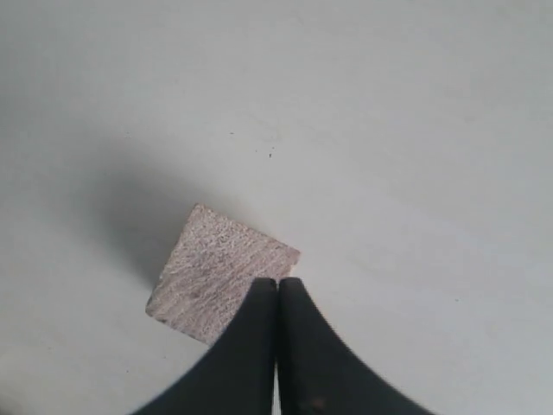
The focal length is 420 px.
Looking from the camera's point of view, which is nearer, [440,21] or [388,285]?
[388,285]

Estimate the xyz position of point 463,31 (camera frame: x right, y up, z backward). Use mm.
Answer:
(111, 94, -253)

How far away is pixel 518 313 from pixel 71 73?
274 mm

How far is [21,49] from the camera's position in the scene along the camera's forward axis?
9.44 inches

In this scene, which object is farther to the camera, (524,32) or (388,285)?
(524,32)

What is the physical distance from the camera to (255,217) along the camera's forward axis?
0.754 ft

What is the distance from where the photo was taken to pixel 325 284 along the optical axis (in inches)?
8.87

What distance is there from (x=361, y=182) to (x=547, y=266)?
0.108m

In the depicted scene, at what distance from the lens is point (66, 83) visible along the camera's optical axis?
23.8cm

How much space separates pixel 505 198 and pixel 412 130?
6.2 cm

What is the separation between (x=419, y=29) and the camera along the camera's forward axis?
253 mm

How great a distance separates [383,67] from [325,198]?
0.085 metres

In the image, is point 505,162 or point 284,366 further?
point 505,162

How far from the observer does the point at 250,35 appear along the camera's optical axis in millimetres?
248

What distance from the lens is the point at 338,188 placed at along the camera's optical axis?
23.4cm

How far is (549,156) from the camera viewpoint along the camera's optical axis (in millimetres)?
242

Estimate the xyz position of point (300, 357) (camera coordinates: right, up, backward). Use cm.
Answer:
(0.5, -3.0, -7.8)
